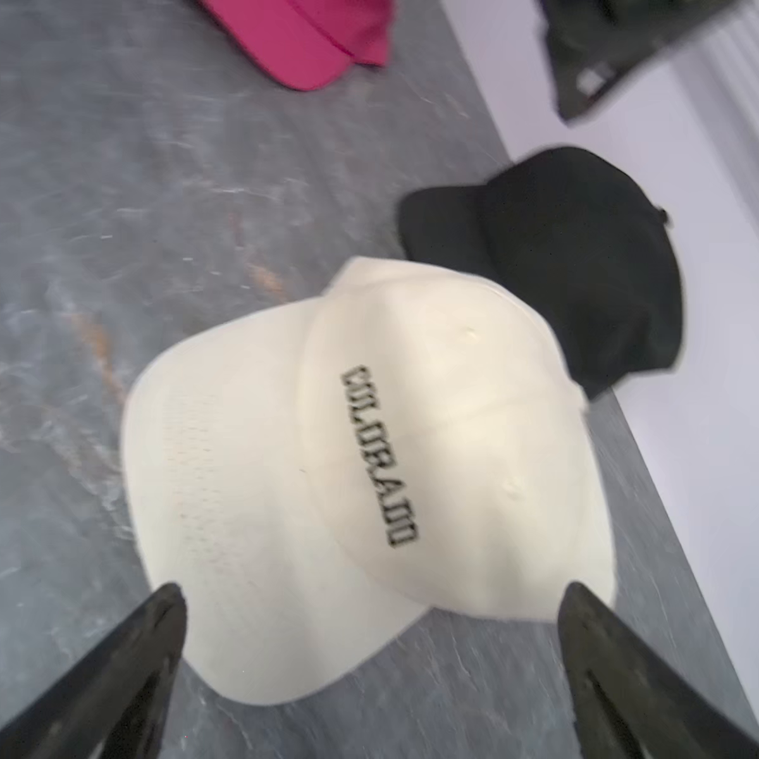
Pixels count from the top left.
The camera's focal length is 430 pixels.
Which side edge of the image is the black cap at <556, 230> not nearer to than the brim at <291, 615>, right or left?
left
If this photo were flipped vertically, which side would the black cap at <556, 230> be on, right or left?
right
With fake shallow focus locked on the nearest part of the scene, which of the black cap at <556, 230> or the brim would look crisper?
the brim
